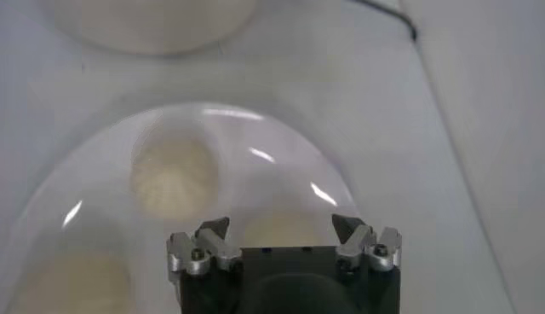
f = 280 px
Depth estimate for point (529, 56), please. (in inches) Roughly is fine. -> It's 11 in away.
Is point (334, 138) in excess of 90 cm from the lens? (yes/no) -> No.
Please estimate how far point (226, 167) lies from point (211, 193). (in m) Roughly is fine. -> The distance is about 0.03 m.
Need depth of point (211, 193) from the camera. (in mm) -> 293 mm or so.
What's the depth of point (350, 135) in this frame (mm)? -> 349 mm, roughly.
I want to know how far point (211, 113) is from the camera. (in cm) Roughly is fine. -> It's about 30 cm away.
